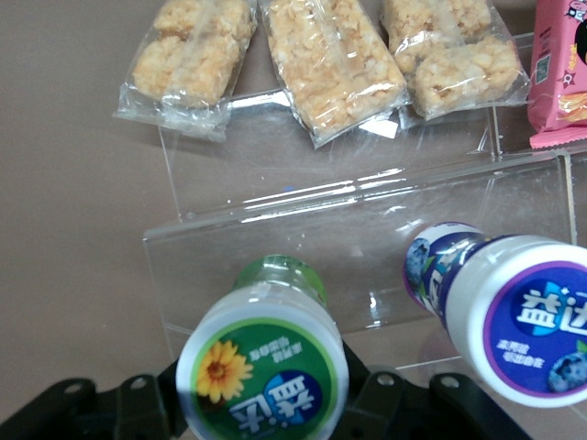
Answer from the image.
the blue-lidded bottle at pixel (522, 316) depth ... 0.111 meters.
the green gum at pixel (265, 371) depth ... 0.108 meters.
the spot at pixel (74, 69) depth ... 0.273 meters.
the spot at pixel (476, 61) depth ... 0.216 meters.
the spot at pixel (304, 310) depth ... 0.110 meters.
